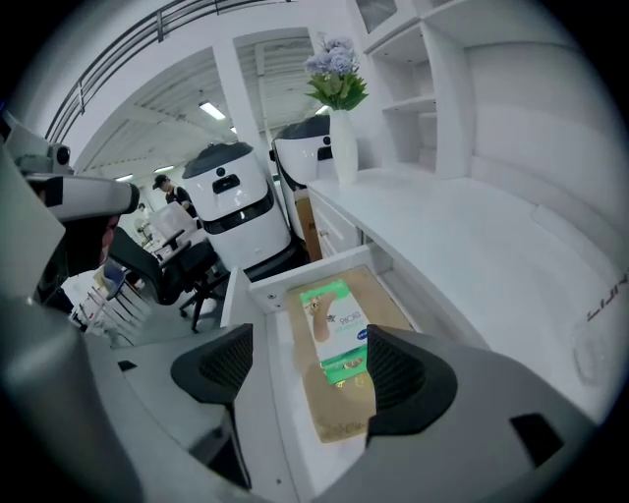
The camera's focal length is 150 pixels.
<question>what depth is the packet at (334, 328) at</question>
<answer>Around 168 millimetres.</answer>
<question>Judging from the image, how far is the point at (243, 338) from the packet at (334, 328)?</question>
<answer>Somewhere around 125 millimetres.</answer>
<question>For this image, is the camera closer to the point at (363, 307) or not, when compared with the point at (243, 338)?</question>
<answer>no</answer>
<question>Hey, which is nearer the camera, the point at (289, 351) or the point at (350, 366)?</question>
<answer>The point at (350, 366), it seems.</answer>
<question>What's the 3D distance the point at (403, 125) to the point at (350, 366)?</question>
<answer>About 832 millimetres.</answer>
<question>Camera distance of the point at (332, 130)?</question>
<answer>338 millimetres, roughly.</answer>
